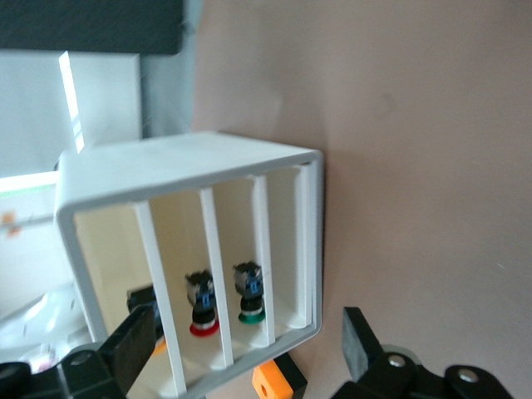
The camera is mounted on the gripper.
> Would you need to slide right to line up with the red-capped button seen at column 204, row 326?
No.
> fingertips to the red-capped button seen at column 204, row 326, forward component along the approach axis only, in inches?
The fingertips would come level with the red-capped button seen at column 204, row 326 after a forward move of 9.1 inches.
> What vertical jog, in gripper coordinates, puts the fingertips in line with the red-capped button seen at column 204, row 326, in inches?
The gripper's vertical error to the red-capped button seen at column 204, row 326, expressed in its own frame, is 4.5 inches down.
